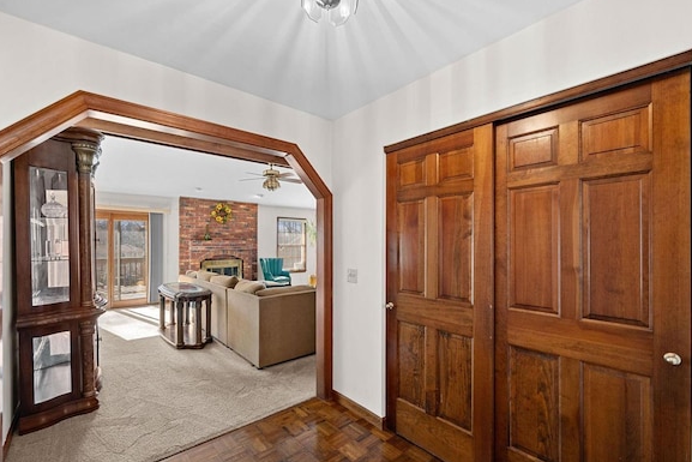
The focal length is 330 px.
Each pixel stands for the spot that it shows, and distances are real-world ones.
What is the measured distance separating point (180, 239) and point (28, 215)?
201 inches

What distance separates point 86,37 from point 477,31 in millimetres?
2099

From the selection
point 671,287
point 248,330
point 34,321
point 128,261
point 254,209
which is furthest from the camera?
point 254,209

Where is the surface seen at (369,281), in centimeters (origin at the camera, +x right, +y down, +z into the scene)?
(18, 39, 252)

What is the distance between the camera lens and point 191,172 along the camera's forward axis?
487cm

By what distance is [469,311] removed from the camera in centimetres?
193

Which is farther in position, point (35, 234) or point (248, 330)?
point (248, 330)

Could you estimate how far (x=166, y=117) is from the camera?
6.66ft

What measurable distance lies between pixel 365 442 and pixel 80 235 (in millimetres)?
2687

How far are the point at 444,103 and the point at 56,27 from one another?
7.13 feet

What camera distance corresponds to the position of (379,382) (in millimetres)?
2421

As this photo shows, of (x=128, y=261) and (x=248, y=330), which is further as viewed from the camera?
(x=128, y=261)

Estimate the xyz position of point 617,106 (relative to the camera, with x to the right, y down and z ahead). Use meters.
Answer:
(1.20, -0.55, 1.48)

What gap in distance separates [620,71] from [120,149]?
4.50 metres

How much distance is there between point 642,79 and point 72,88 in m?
2.74

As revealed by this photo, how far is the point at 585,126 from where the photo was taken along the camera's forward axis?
1567mm

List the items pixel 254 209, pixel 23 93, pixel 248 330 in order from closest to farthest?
pixel 23 93 → pixel 248 330 → pixel 254 209

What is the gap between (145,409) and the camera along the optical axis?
2582mm

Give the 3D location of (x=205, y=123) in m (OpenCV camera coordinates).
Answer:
(-0.95, -0.72, 2.19)

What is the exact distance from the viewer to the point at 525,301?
5.68 feet

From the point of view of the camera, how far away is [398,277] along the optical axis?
2.35 metres

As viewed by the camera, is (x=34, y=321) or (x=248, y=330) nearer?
(x=34, y=321)

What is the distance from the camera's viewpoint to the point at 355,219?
2.67 metres
